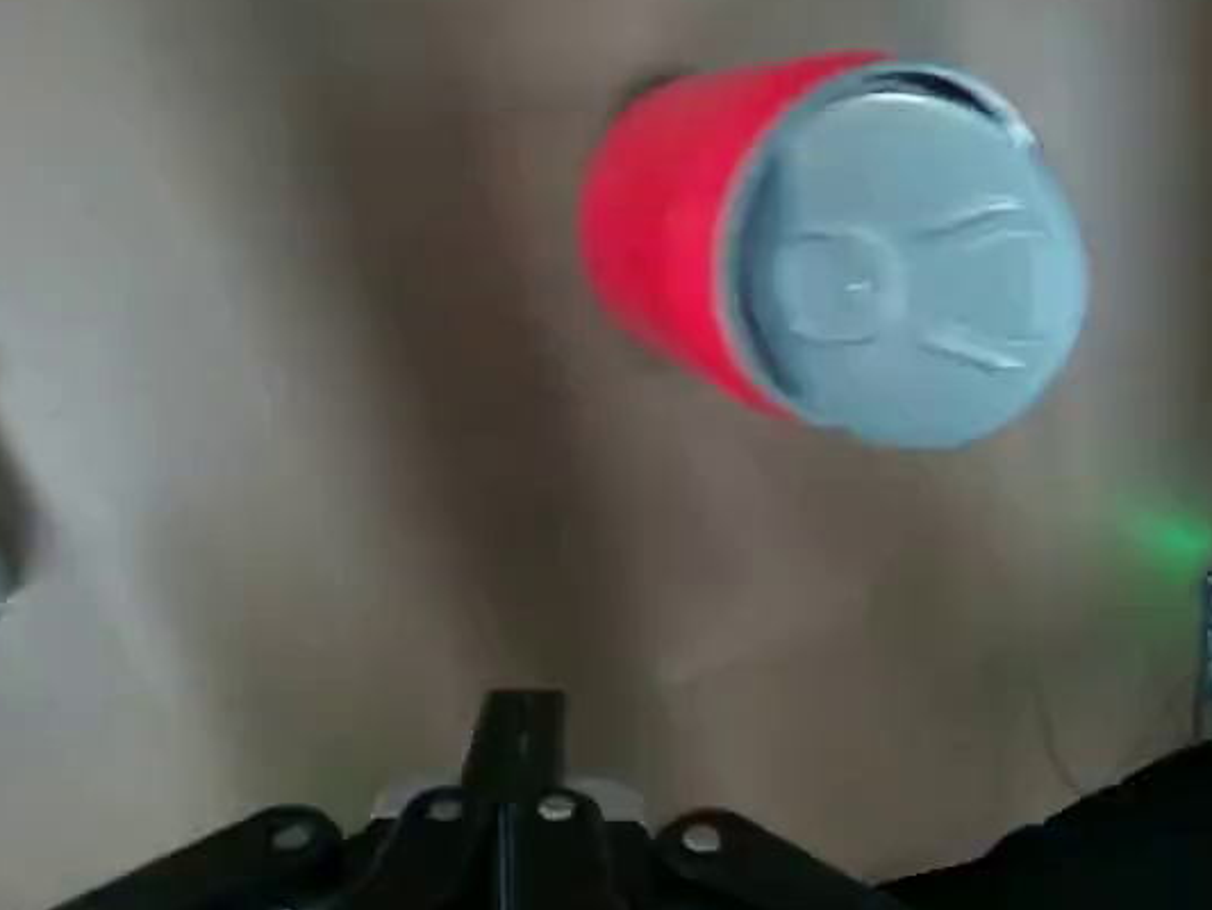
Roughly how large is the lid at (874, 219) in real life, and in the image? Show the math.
Actual size ≈ 16.9 cm
Edges: (813, 96), (983, 436)
Size in the image = sqrt((983 - 813)^2 + (436 - 96)^2) = 380 px
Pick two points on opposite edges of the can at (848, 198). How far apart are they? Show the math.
Actual size ≈ 16.1 cm
Edges: (784, 415), (890, 60)
Size in the image = sqrt((890 - 784)^2 + (415 - 60)^2) = 370 px
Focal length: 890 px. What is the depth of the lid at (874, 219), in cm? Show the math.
Distance from the camera = focal length * actual size / size in the image = 890 * 16.9 / 380 = 39.6 cm
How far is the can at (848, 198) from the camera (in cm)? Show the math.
Distance from the camera = focal length * actual size / size in the image = 890 * 16.1 / 370 = 38.7 cm
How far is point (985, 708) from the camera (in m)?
0.797
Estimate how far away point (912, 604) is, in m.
0.736
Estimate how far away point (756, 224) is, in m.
0.389
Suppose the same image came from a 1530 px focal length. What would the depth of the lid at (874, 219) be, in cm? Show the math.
Distance from the camera = focal length * actual size / size in the image = 1530 * 16.9 / 380 = 68.0 cm
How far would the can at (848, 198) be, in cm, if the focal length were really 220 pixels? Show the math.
Distance from the camera = focal length * actual size / size in the image = 220 * 16.1 / 370 = 9.6 cm
